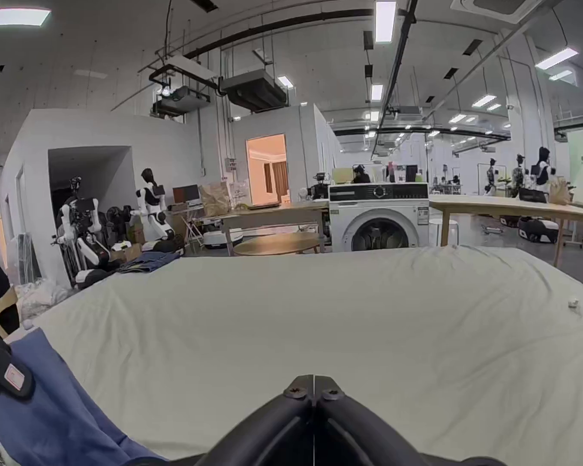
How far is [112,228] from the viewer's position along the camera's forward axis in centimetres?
393.8

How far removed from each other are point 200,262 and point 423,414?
107.5 centimetres

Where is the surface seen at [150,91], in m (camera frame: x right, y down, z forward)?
(-3.580, -3.710, 4.956)

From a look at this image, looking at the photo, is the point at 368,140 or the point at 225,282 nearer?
the point at 225,282

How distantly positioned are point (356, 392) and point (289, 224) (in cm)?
143.3

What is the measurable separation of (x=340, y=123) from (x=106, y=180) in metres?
7.256

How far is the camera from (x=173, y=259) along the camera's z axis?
119.9 centimetres

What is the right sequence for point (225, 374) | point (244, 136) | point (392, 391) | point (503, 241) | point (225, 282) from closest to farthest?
point (392, 391) < point (225, 374) < point (225, 282) < point (503, 241) < point (244, 136)

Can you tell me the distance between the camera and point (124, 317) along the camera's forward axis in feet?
1.870

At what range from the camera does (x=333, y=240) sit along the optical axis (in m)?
1.444

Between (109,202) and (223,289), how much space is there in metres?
5.646

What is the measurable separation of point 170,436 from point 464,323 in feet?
1.772

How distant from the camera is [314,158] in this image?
621.8 centimetres

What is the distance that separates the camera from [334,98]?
7779 mm

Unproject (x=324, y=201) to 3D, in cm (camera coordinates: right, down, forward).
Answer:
(21.8, -21.5, 163.4)

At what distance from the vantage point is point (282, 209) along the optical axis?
160.1cm

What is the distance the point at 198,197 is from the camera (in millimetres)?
5807

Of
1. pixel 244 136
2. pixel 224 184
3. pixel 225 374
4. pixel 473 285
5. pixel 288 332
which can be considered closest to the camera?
pixel 225 374

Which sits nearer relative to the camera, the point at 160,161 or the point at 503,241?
the point at 503,241

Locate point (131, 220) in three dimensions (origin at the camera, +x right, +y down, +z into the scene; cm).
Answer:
(-332.1, -37.3, 442.2)

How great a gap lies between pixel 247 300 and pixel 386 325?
36.6 centimetres

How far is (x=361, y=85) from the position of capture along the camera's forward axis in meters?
7.321

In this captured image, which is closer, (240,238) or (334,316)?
(334,316)
